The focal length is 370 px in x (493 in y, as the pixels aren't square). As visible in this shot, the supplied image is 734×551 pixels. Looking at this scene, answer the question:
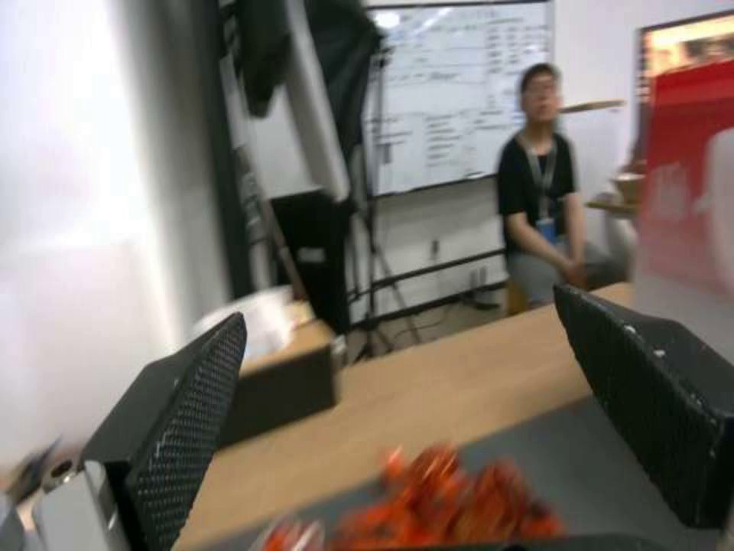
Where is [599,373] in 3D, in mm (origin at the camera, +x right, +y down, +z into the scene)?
(62, 19, 98)

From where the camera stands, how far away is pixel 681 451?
74mm

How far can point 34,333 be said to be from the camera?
0.533 meters

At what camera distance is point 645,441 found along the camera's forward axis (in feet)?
0.273

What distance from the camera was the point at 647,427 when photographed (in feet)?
0.271

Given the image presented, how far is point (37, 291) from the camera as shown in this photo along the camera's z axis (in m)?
0.527

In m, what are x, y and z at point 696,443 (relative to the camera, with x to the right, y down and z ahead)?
(0.063, 0.023, 0.070)

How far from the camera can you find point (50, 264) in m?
0.522

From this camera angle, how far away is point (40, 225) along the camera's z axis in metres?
0.514

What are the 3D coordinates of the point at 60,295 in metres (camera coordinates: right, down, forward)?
(-0.446, 0.016, 0.531)

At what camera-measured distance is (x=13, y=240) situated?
0.514 metres

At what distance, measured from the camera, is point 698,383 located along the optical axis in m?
0.074
